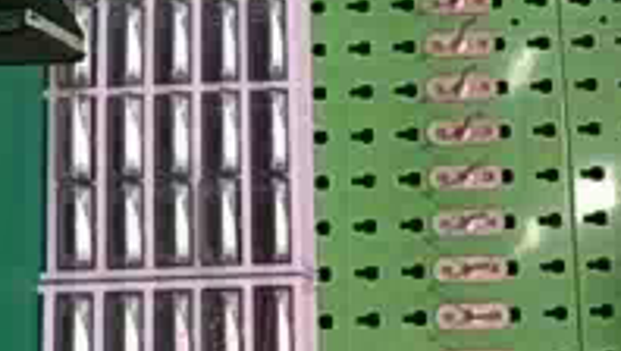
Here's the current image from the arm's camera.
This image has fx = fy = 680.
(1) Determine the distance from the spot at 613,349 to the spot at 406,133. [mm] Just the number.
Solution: 320
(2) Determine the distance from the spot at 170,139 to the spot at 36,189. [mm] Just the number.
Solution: 120
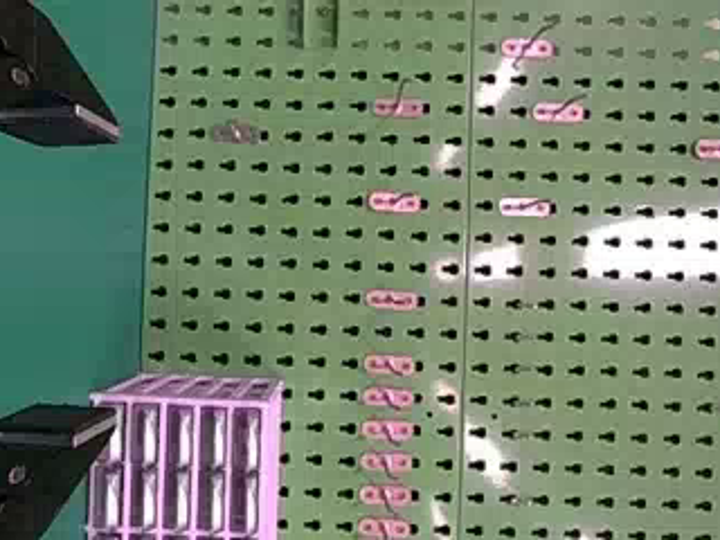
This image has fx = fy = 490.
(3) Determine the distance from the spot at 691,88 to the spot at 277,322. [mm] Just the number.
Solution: 734
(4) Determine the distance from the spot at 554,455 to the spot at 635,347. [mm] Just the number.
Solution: 206
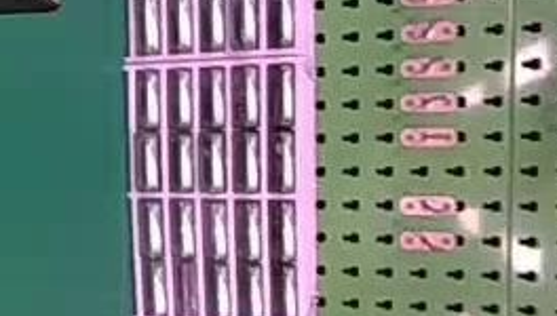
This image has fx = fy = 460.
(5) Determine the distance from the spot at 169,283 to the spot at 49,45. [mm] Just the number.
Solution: 305
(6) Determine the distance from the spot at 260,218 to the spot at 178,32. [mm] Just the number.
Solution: 249
